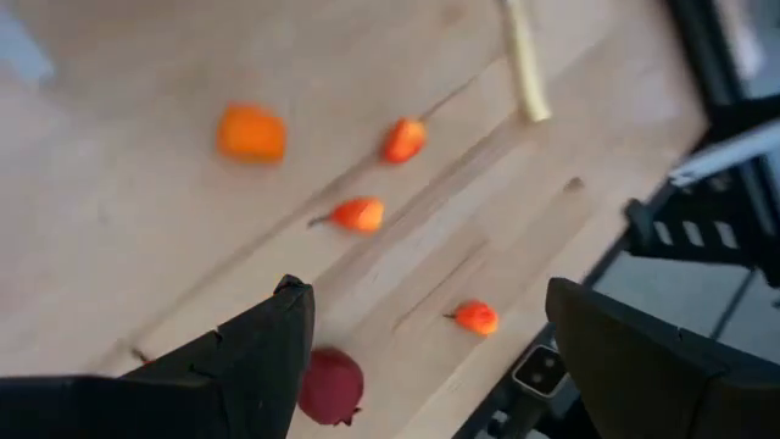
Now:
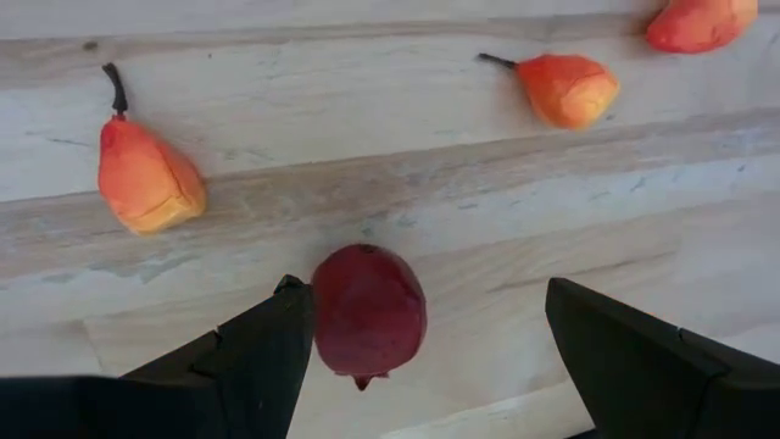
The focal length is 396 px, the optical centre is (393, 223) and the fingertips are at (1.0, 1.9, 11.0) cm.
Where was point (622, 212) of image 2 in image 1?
[438, 241]
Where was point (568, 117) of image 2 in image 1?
[366, 228]
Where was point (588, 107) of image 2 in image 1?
[372, 220]
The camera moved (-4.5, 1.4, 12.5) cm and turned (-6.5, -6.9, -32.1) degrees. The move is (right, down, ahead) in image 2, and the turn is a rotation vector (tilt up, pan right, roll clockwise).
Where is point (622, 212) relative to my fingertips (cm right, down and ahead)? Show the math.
Match in image 1: (438, 241)
Lens distortion: small
Without the rotation = (438, 241) rotated by (6.5, 6.9, 32.1) degrees = (480, 233)
Parallax in x = 480 - 622 = -142 px
Pixels from centre = 480 - 393 = 87 px
Depth = (focal length × move right - pixels from centre × move ahead) / parallax = (396 × (-4.5) - 87 × 12.5) / (-142) = (-1782 - 1087.5) / (-142) = -2869.5 / (-142) = 20.2 cm
Right of the camera = (x - centre x) × depth / focal length = (622 - 393) × 20.2 / 396 = 11.7 cm
Down from the camera = (y - centre y) × depth / focal length = (212 - 223) × 20.2 / 396 = -0.6 cm
From the fingertips = (right, down, depth) - fingertips = (11.7, -0.6, 20.2) - (1.0, 1.9, 11.0) = (10.7, -2.5, 9.2) cm
Between the fingers? no
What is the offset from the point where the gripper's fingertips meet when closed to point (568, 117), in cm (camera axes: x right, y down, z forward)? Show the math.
Match in image 1: (366, 228)
Lens distortion: small
Without the rotation = (366, 228) rotated by (6.5, 6.9, 32.1) degrees = (425, 183)
Parallax in x = 425 - 568 = -143 px
Pixels from centre = 425 - 393 = 32 px
Depth = (focal length × move right - pixels from centre × move ahead) / parallax = (396 × (-4.5) - 32 × 12.5) / (-143) = (-1782 - 400) / (-143) = -2182 / (-143) = 15.3 cm
Right of the camera = (x - centre x) × depth / focal length = (568 - 393) × 15.3 / 396 = 6.8 cm
Down from the camera = (y - centre y) × depth / focal length = (117 - 223) × 15.3 / 396 = -4.1 cm
From the fingertips = (right, down, depth) - fingertips = (6.8, -4.1, 15.3) - (1.0, 1.9, 11.0) = (5.8, -6.0, 4.3) cm
Between the fingers? no
